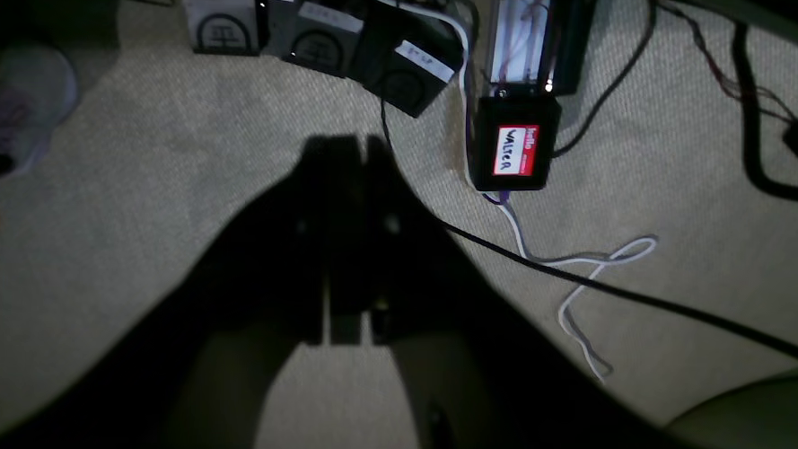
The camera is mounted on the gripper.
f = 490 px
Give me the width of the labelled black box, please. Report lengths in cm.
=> 11.0 centimeters
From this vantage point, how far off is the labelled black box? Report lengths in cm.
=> 67.9 centimeters
